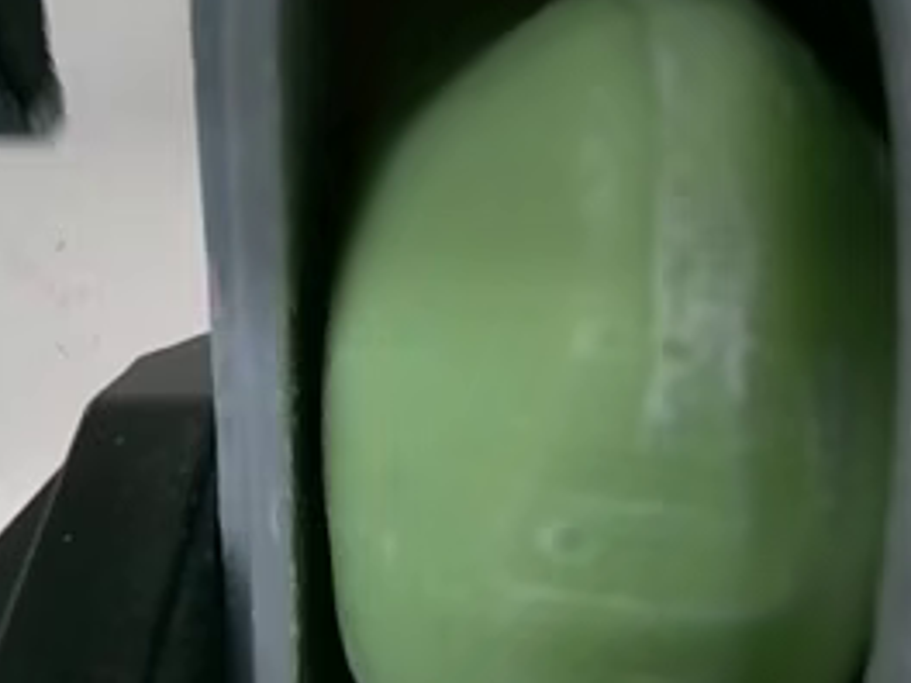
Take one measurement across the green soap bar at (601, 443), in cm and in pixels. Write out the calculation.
Real size ≈ 2.4 cm
Opposite edges: (326, 443), (888, 443)
Size in the image = 888 − 326 = 562 px
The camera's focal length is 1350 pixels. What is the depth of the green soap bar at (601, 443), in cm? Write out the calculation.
Distance from the camera = focal length × real size / size in the image = 1350 × 2.4 / 562 = 5.8 cm
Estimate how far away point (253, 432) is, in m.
0.062
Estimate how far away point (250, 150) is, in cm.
6.1
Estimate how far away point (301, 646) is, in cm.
6.5
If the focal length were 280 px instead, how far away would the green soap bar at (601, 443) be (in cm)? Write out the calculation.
Distance from the camera = focal length × real size / size in the image = 280 × 2.4 / 562 = 1.2 cm
